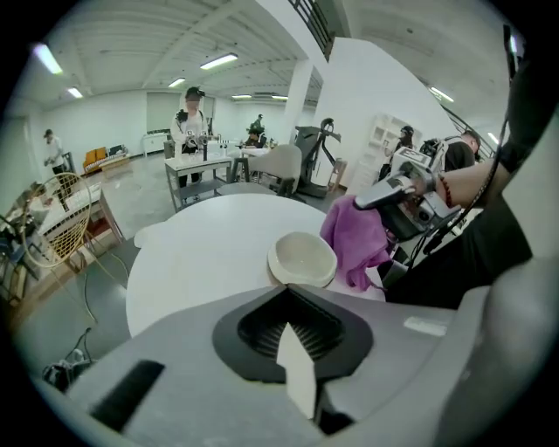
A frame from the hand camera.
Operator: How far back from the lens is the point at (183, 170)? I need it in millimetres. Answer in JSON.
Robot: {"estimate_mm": 1038}
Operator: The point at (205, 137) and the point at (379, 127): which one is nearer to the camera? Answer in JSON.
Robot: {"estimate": "point at (205, 137)"}
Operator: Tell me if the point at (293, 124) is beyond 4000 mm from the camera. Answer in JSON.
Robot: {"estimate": false}
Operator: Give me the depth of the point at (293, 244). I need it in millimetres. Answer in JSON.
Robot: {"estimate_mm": 228}
